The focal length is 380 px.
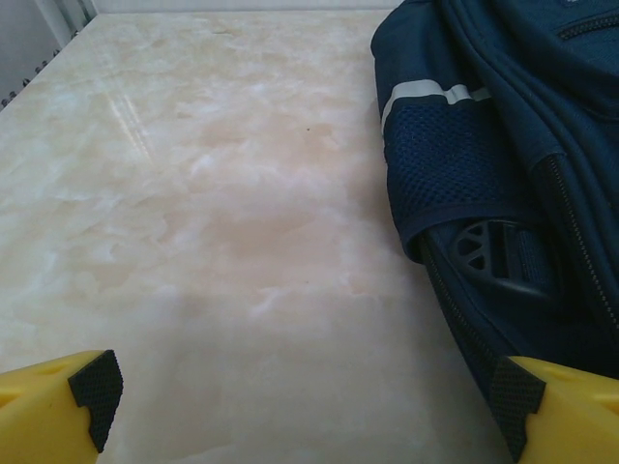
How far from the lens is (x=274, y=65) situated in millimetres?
300

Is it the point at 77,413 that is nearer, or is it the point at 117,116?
the point at 77,413

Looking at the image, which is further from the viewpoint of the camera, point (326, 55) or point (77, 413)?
point (326, 55)

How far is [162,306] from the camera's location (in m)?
0.174

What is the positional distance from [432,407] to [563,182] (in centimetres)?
9.1

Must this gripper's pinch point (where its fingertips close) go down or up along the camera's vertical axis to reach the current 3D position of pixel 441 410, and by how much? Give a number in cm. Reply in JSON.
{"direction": "down", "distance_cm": 3.1}

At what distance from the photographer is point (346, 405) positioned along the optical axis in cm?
14.4

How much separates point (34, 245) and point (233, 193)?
11.0 centimetres

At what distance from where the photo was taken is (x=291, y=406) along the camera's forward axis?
14.5 cm

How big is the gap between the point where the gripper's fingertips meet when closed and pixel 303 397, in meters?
0.060

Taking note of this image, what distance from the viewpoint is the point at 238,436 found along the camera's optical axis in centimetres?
14.0

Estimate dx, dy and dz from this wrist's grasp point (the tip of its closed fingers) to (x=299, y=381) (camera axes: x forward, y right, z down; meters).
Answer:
(0.057, -0.002, 0.024)

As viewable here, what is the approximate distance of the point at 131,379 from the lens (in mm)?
155

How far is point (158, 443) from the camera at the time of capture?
14.0 cm

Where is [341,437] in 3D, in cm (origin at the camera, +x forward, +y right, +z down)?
(13.8, 1.4, 7.4)

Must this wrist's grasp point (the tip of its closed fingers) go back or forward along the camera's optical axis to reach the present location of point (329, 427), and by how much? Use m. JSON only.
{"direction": "forward", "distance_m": 0.046}

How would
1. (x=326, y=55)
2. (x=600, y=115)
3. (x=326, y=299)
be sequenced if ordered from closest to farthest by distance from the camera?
(x=600, y=115) → (x=326, y=299) → (x=326, y=55)

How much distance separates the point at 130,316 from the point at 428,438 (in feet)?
0.441

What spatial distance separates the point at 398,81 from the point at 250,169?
0.315 feet

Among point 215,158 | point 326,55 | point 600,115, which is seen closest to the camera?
point 600,115

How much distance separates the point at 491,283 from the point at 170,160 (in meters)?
0.193

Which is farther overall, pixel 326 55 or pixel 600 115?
pixel 326 55

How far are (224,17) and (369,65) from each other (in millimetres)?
165

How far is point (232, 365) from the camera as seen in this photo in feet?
0.512

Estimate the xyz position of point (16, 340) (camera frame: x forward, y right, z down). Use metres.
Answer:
(0.169, -0.128, 0.047)

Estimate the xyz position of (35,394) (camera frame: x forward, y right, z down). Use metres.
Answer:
(0.069, -0.049, 0.029)

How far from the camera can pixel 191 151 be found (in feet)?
0.791
